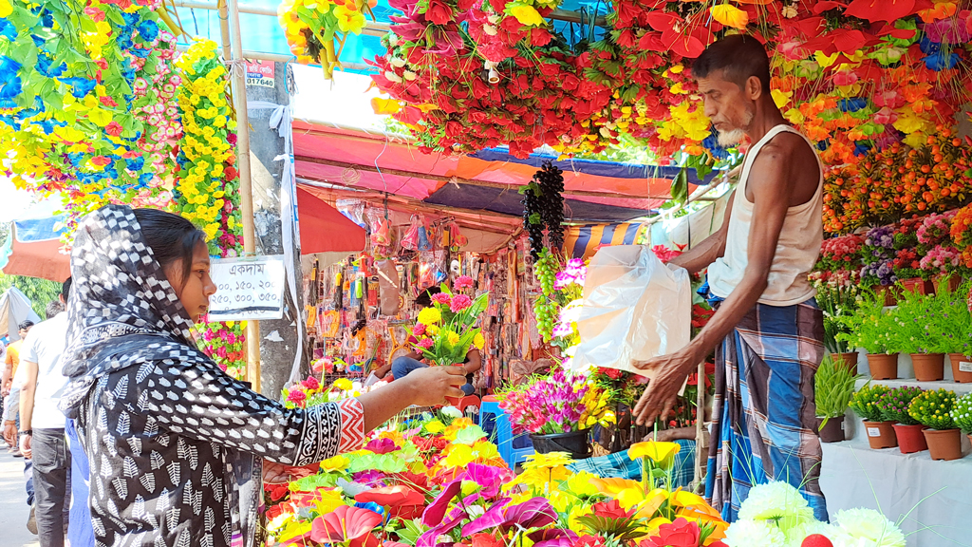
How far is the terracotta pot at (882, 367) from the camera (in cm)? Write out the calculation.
Edges: (865, 355), (898, 355)
Physical span: about 19.7 cm
Span in pixels = 898 - 865 = 33 px
Focal length: about 690 px
Distance = focal length * physical span / span in pixels = 690 * 19.7 / 33 = 411.9 cm
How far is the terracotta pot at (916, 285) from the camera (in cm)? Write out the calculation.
Edges: (898, 280), (934, 290)
Physical span: about 21.8 cm
Span in pixels = sqrt((934 - 898)^2 + (290 - 280)^2) = 37 px
Distance = focal length * physical span / span in pixels = 690 * 21.8 / 37 = 406.5 cm
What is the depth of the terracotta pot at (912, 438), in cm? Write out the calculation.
Edges: (907, 424), (913, 452)
Physical span: about 14.9 cm
Span in pixels = sqrt((913 - 907)^2 + (452 - 424)^2) = 29 px
Distance = focal length * physical span / span in pixels = 690 * 14.9 / 29 = 354.5 cm
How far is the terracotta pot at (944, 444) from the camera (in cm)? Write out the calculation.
Edges: (922, 432), (960, 432)
Physical span: about 18.1 cm
Span in pixels = 960 - 922 = 38 px
Distance = focal length * physical span / span in pixels = 690 * 18.1 / 38 = 328.7 cm
